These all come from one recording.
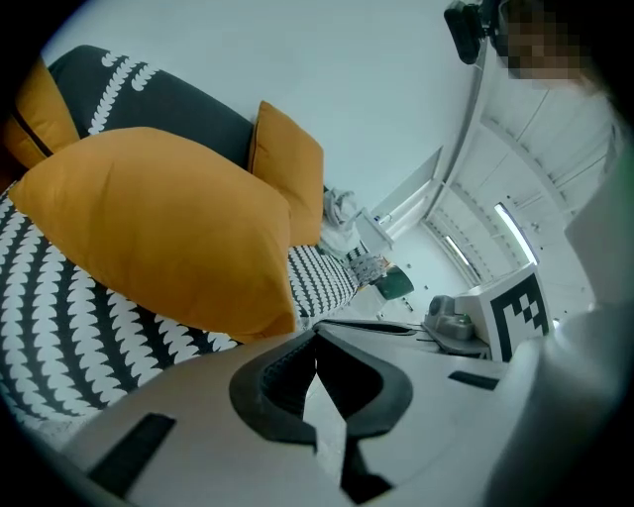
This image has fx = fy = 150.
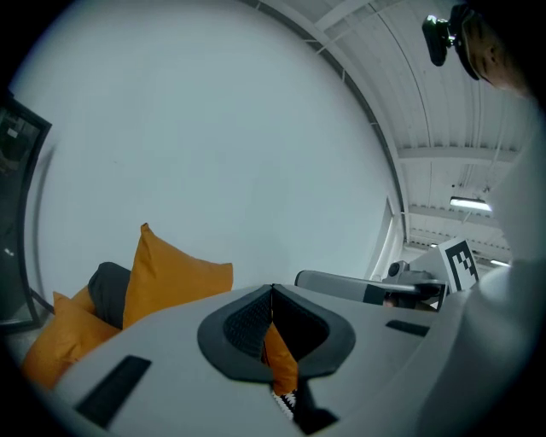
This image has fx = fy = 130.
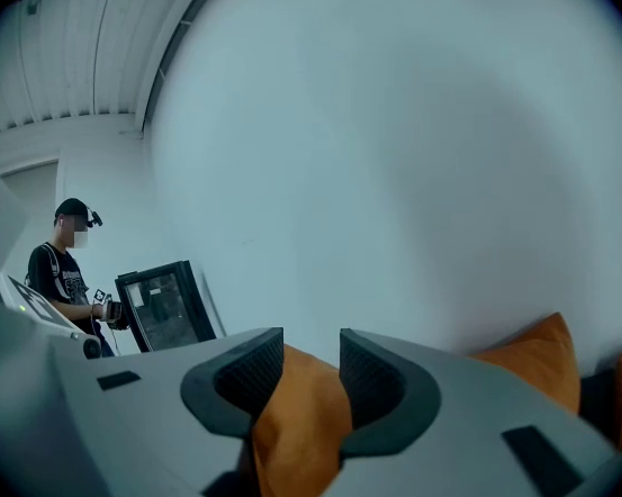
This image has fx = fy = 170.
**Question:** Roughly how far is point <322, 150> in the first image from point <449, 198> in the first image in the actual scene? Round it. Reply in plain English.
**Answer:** Straight line: 428 cm.

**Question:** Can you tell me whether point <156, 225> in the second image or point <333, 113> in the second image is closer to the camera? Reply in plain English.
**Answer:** Looks like point <156, 225> in the second image.

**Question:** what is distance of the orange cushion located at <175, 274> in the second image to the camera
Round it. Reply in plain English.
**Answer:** That's 26 cm.

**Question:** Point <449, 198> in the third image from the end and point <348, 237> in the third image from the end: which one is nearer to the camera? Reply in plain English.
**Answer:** point <348, 237> in the third image from the end

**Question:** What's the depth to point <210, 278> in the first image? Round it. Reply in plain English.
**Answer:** Estimated at 13 cm.

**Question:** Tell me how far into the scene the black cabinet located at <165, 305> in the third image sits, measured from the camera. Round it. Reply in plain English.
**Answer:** The black cabinet located at <165, 305> in the third image sits about 62 cm away.

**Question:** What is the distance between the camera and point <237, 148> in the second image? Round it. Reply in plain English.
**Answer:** Approximately 50 cm.

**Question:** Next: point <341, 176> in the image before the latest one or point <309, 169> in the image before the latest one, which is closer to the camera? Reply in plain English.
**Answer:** Closer: point <309, 169> in the image before the latest one

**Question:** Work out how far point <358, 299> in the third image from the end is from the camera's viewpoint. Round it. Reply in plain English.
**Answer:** Roughly 201 cm.

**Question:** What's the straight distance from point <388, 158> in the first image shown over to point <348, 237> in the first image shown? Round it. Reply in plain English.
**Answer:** roughly 85 cm

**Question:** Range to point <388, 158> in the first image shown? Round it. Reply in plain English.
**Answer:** 109 cm.

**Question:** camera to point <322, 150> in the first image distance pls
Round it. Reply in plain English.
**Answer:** 66 cm.

